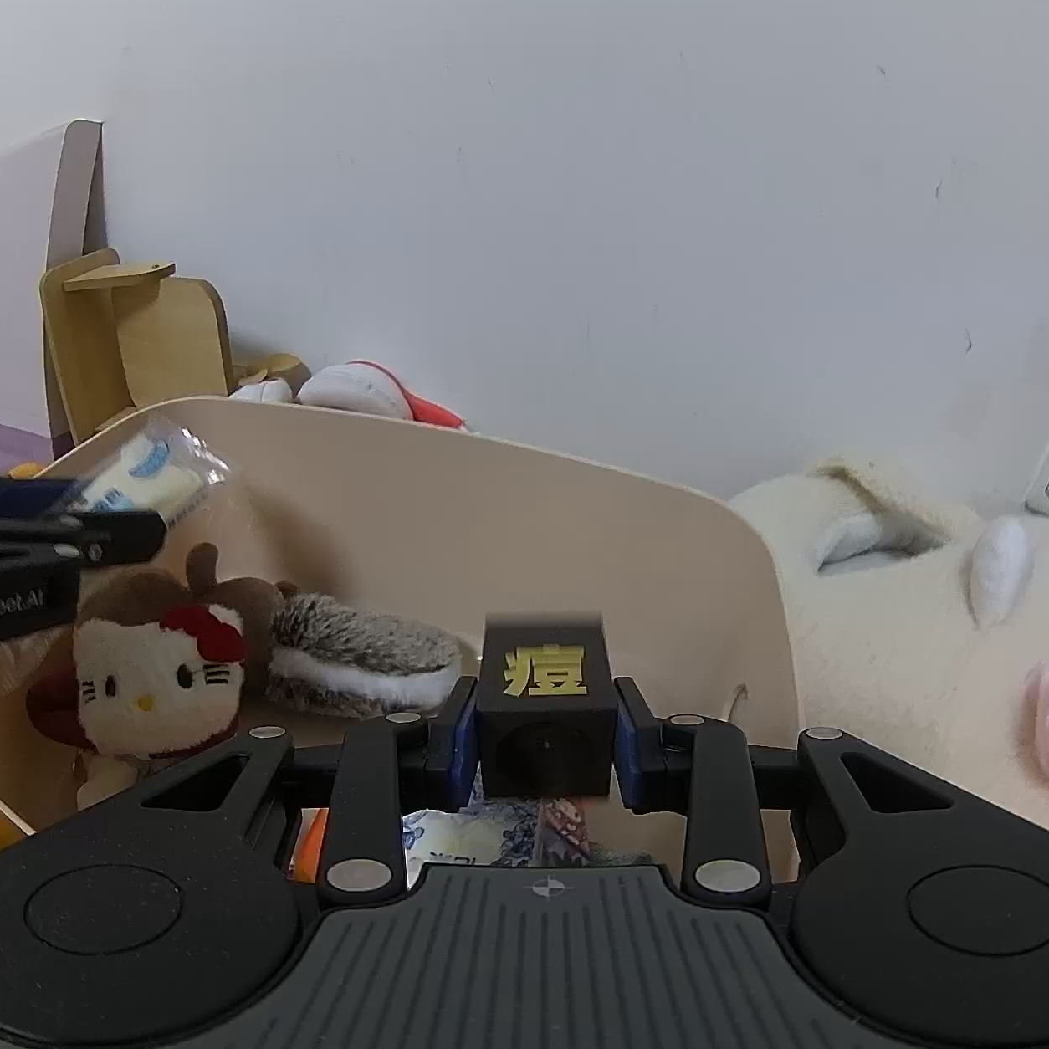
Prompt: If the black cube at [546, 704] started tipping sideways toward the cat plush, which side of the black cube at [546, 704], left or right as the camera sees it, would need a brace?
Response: left

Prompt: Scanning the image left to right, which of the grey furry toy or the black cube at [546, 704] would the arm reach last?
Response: the black cube

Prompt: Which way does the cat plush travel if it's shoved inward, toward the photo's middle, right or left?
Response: right

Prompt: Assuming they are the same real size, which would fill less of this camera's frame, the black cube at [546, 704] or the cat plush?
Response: the cat plush

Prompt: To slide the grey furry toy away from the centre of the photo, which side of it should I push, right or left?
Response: right

